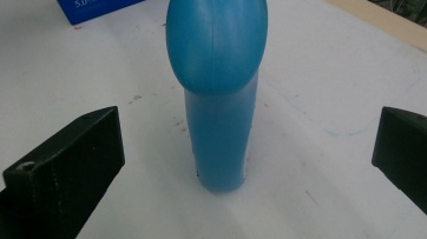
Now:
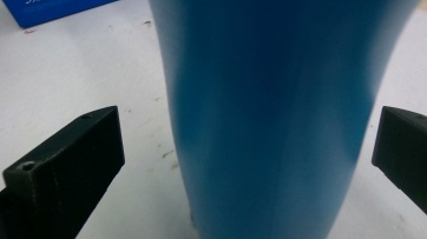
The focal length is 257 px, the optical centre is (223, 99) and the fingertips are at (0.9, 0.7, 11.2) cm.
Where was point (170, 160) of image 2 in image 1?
[181, 126]
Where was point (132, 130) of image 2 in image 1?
[157, 107]
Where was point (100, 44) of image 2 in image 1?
[132, 41]
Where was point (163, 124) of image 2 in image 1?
[177, 104]
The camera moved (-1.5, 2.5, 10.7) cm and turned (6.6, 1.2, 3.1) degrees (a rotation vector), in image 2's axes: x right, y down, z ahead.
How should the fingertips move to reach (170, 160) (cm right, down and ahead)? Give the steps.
Same point in image 1: (181, 126)
Lens distortion: small
With the camera's turn undone = (181, 126) rotated by (-6.6, -1.2, -3.1) degrees = (177, 159)
Shift in x = 177 − 170 = 7 px, too small to triangulate
Depth by eye ≈ 16.0 cm
Right of the camera = (x − centre x) × depth ÷ focal length = (170 − 223) × 16.0 ÷ 257 = -3.3 cm
Down from the camera = (y − centre y) × depth ÷ focal length = (160 − 99) × 16.0 ÷ 257 = 3.8 cm
From the fingertips = (right, down, depth) − fingertips = (-3.3, 3.8, 16.0) − (0.9, 0.7, 11.2) = (-4.2, 3.1, 4.8) cm
Between the fingers? no
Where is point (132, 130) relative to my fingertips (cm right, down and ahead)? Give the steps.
Same point in image 1: (157, 107)
Lens distortion: small
With the camera's turn undone = (157, 107) rotated by (-6.6, -1.2, -3.1) degrees = (152, 141)
Shift in x = 152 − 132 = 20 px
Pixels from centre = 152 − 223 = -71 px
Depth = (focal length × move right − pixels from centre × move ahead) ÷ shift = (257 × (-1.5) − (-71) × 10.7) ÷ 20 = (-385.5 − (-759.7)) ÷ 20 = 374.2 ÷ 20 = 18.7 cm
Right of the camera = (x − centre x) × depth ÷ focal length = (132 − 223) × 18.7 ÷ 257 = -6.6 cm
Down from the camera = (y − centre y) × depth ÷ focal length = (130 − 99) × 18.7 ÷ 257 = 2.3 cm
From the fingertips = (right, down, depth) − fingertips = (-6.6, 2.3, 18.7) − (0.9, 0.7, 11.2) = (-7.5, 1.6, 7.5) cm
Between the fingers? no
